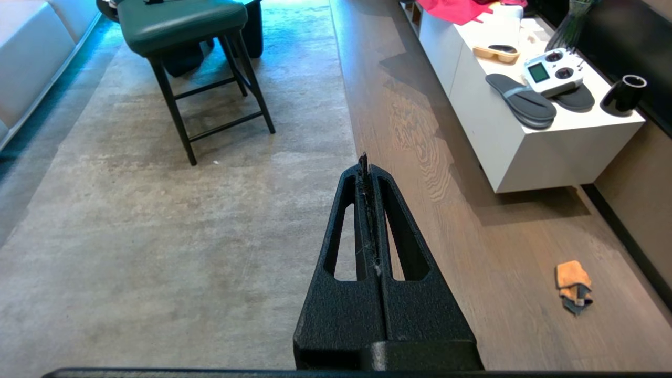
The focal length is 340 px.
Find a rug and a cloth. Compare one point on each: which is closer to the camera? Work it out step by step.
Rug: at (159, 251), depth ≈ 128.6 cm
Cloth: at (573, 281), depth ≈ 109.8 cm
Comparison: 109.8 < 128.6
Closer to the camera: cloth
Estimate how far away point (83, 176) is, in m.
1.547
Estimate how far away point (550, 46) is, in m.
1.231
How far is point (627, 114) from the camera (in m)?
1.035
